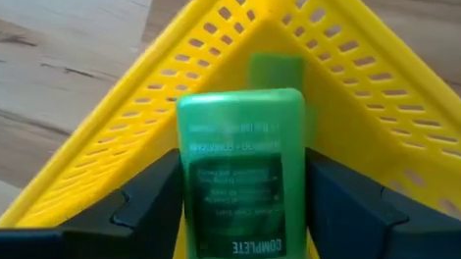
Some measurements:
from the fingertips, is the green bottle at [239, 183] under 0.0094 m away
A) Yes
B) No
B)
